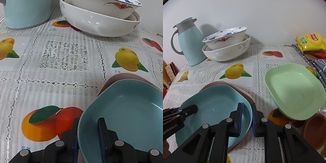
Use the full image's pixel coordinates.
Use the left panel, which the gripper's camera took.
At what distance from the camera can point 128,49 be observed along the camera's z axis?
227mm

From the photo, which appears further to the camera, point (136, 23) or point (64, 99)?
point (136, 23)

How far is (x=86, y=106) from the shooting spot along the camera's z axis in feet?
0.482

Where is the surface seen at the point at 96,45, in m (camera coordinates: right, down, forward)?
(0.029, -0.071, 0.223)

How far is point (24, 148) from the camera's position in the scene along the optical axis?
0.105 metres

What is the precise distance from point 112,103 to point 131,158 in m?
0.086

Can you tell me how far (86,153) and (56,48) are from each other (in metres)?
0.173

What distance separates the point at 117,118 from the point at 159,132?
6.9 centimetres

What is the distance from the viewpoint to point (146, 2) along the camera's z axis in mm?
295

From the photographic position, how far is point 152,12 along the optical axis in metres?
0.323

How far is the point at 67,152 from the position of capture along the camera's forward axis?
0.069 metres

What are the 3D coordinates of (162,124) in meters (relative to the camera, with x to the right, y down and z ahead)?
(0.116, 0.059, 0.128)

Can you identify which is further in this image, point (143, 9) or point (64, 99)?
point (143, 9)

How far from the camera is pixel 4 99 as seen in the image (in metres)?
0.132

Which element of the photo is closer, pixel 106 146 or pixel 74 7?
pixel 106 146

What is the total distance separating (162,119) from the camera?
0.434ft

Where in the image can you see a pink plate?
(121,77)

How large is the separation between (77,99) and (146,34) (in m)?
0.338

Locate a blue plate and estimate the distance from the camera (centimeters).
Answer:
(138, 121), 13.5 centimeters
